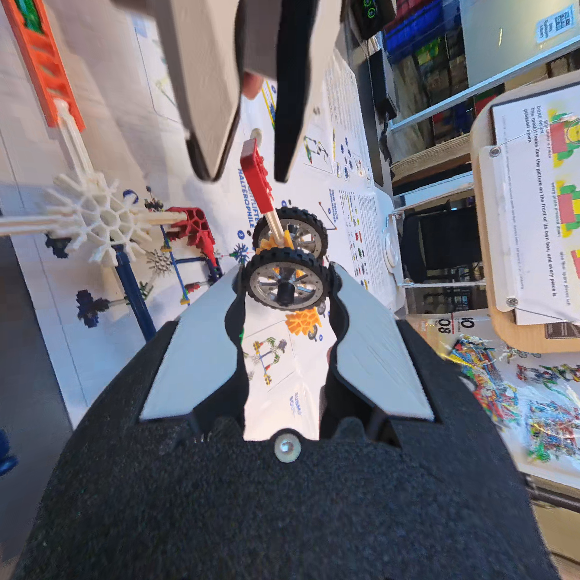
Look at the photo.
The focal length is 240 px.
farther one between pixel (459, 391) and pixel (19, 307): Pixel (19, 307)
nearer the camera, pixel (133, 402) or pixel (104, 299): Pixel (133, 402)
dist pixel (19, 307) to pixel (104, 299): 26 mm
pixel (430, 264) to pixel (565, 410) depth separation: 1814 mm
